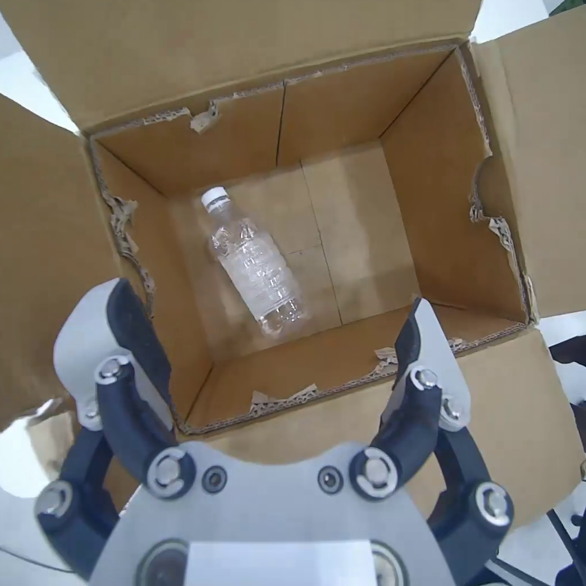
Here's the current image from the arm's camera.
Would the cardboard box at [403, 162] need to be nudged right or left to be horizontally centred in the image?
Left.
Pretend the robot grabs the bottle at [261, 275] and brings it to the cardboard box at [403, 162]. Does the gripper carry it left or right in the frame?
Right.
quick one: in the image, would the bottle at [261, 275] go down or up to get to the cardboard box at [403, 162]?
Up.
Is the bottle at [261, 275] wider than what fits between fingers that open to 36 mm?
Yep.
